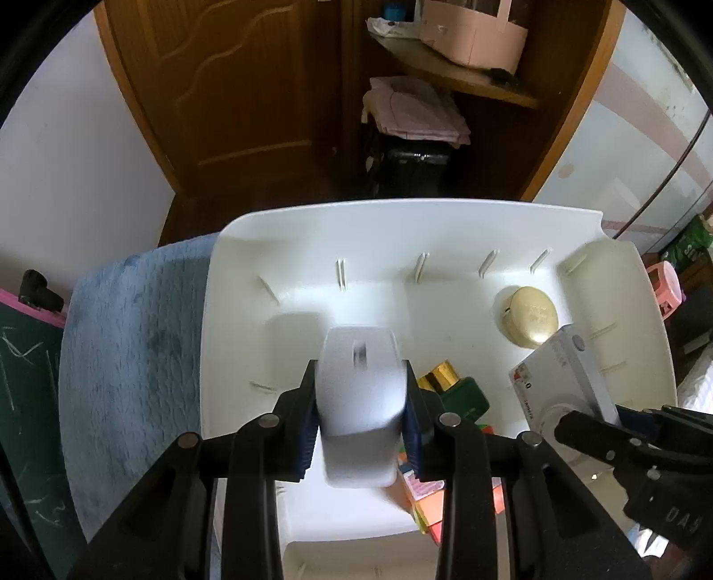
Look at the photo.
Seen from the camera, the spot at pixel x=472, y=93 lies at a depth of 36.0 cm.
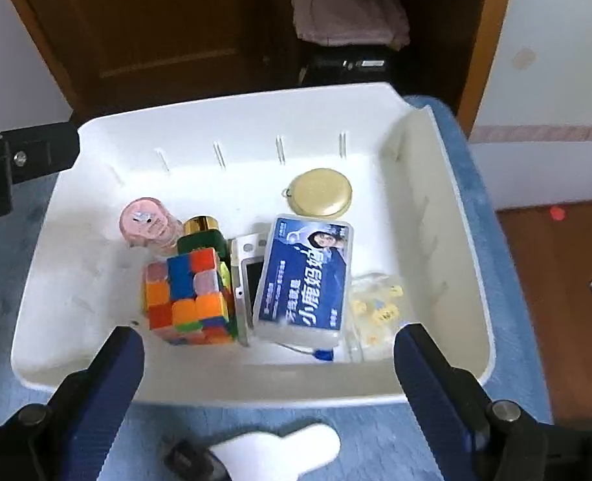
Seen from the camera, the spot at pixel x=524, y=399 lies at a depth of 25.5 cm.
